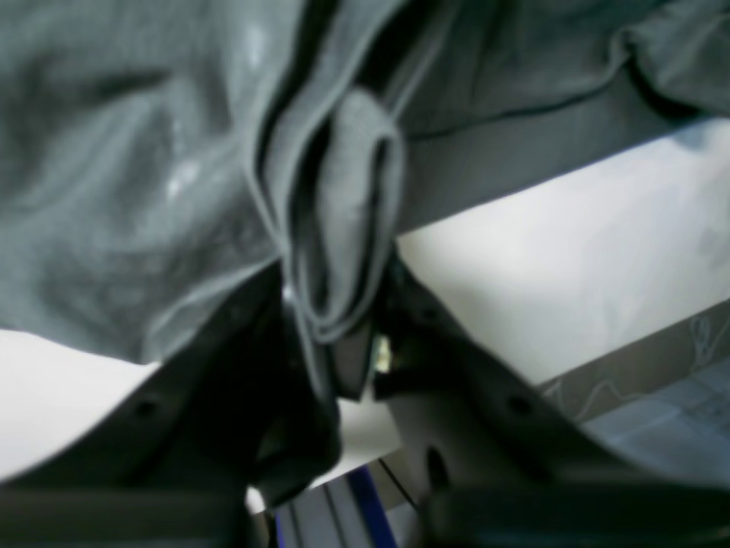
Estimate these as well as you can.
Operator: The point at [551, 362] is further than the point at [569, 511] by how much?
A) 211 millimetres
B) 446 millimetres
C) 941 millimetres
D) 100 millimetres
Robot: A
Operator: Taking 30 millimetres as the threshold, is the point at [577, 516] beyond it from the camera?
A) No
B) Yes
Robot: B
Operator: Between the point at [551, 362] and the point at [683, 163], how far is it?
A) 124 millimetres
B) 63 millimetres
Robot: A
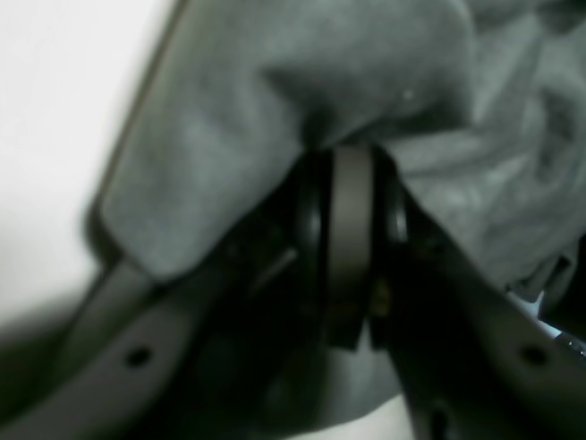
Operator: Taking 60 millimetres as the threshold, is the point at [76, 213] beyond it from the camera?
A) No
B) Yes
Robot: B
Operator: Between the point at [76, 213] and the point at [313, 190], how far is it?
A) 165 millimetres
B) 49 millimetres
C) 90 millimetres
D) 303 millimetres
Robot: B
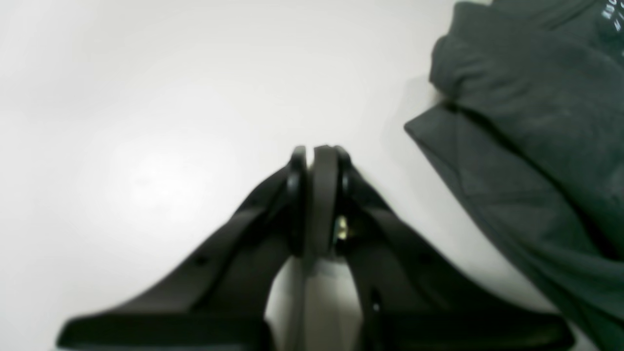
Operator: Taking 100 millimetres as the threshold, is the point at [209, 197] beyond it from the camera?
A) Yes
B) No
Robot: A
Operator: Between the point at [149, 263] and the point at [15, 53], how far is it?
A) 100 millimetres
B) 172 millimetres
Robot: B
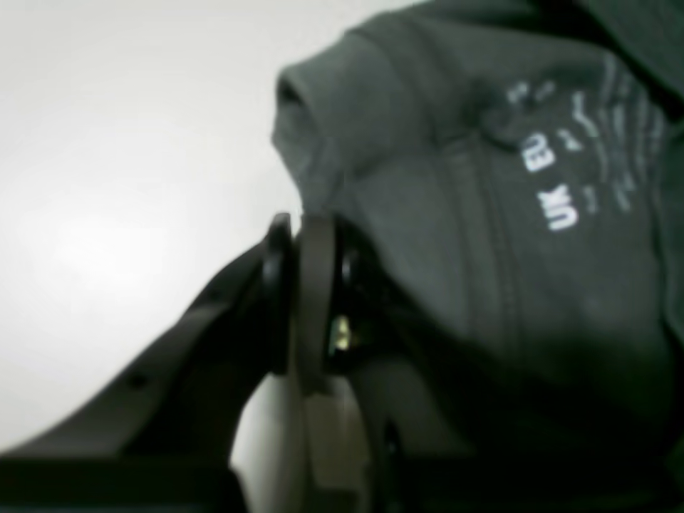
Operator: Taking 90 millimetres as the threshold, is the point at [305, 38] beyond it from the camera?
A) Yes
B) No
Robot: A
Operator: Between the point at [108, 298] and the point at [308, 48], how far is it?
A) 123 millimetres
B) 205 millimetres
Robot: A
